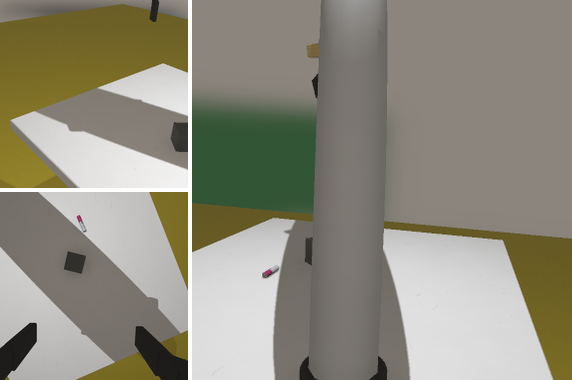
[INFO] the battery at 81,223 distance to camera: 36 centimeters
[INFO] the cube at 74,262 z-depth: 34 centimeters
[INFO] point 111,360 range from camera: 43 centimeters
